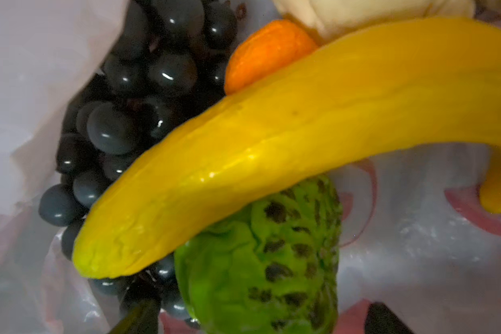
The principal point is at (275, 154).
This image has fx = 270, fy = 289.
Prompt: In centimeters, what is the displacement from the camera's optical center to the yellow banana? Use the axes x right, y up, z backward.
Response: (1.6, 0.7, -6.4)

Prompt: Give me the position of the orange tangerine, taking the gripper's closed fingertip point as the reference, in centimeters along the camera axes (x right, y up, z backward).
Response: (0.2, 8.7, 0.2)

